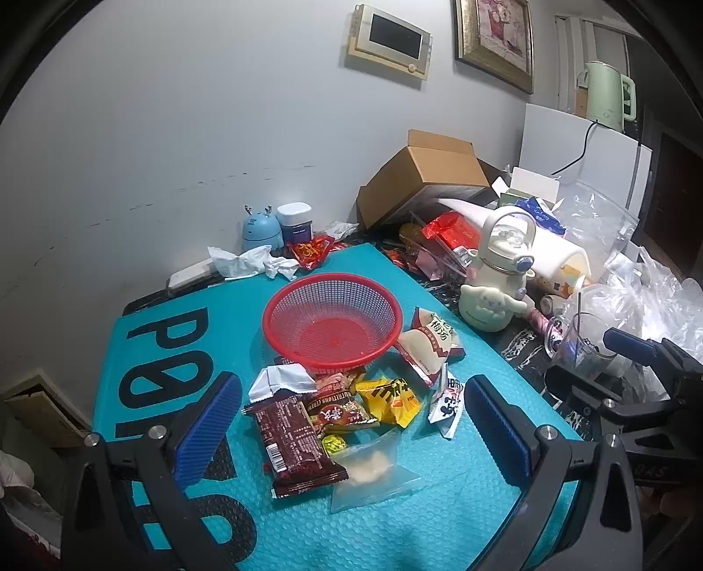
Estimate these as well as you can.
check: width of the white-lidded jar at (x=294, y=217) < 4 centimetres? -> No.
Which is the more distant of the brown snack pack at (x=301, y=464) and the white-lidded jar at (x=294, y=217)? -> That's the white-lidded jar.
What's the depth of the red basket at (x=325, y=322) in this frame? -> Its depth is about 41 centimetres.
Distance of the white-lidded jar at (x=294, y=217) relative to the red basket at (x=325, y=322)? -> My estimate is 25 centimetres.
